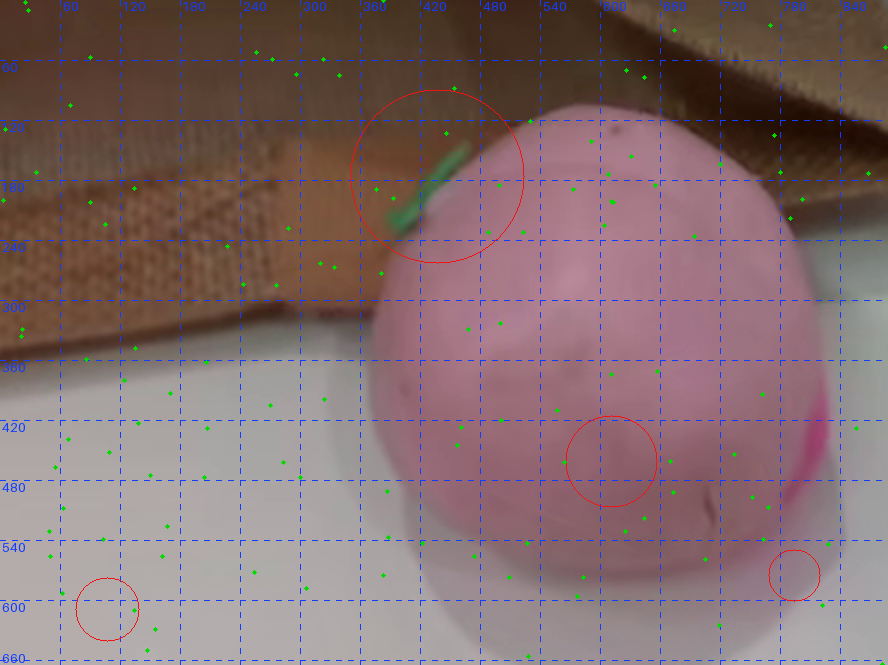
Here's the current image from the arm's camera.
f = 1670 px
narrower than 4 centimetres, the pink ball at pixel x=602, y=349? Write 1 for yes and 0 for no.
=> 0
